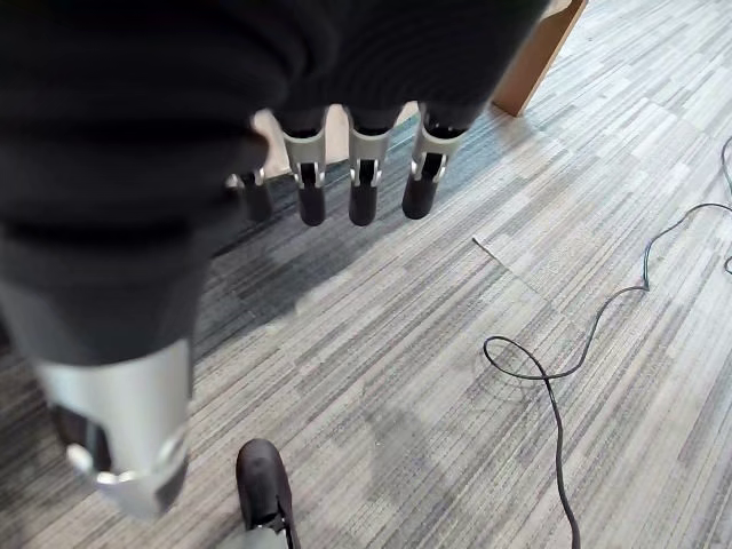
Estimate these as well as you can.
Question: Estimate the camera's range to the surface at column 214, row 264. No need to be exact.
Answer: Roughly 69 cm from the viewpoint.

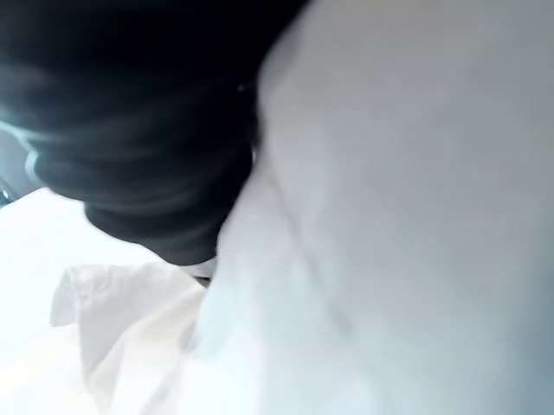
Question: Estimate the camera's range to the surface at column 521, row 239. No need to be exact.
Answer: Roughly 9 cm from the viewpoint.

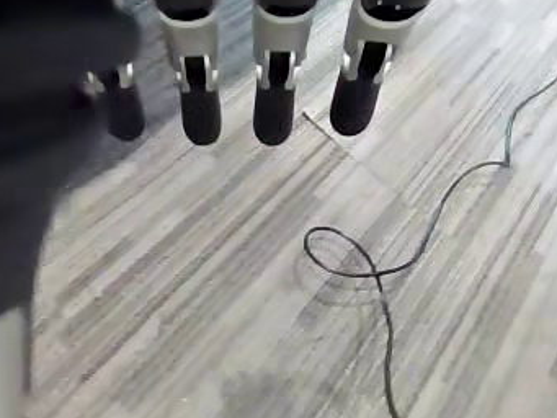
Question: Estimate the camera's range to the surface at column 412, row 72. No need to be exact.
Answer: Roughly 93 cm from the viewpoint.

